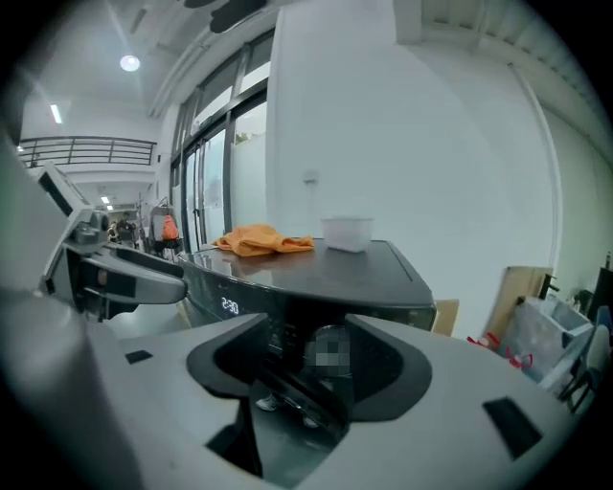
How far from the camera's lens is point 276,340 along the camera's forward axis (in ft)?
0.593

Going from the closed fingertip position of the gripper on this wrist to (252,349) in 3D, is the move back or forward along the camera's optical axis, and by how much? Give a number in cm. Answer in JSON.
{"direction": "back", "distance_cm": 3.7}

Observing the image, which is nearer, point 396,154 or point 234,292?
point 234,292

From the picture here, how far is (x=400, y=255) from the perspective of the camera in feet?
1.031

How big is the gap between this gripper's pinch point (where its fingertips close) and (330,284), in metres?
0.089

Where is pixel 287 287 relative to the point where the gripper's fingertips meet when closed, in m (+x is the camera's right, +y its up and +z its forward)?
(-0.016, -0.003, 0.074)

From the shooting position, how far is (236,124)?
1543mm

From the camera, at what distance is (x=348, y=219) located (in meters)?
0.346

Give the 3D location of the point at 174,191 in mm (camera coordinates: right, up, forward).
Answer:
(-3259, 1299, 2753)

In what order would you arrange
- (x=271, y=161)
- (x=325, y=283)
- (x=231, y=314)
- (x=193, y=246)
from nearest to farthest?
1. (x=325, y=283)
2. (x=231, y=314)
3. (x=271, y=161)
4. (x=193, y=246)

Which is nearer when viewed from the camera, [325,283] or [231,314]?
[325,283]

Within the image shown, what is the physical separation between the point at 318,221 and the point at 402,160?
62.8 centimetres

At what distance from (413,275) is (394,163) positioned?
0.766 meters

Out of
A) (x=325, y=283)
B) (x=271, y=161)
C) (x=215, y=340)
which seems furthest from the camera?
(x=271, y=161)

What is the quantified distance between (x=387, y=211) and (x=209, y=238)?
2588mm

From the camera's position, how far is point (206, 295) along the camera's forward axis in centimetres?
25.3

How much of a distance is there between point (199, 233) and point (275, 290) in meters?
2.934

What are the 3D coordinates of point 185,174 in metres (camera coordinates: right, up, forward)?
(-2.591, 1.494, 2.402)

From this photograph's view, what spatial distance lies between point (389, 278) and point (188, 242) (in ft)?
12.222

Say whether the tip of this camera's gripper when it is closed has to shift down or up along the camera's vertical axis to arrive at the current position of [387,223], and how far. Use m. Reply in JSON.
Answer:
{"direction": "up", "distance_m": 0.170}

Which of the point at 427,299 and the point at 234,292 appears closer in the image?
the point at 427,299

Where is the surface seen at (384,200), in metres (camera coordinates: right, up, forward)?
(0.443, 0.246, 0.740)

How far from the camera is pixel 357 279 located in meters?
0.197

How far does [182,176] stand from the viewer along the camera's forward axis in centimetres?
236.7

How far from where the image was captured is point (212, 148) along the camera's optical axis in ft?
6.057

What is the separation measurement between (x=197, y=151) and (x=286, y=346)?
10.883 feet

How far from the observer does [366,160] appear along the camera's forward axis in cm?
74.0
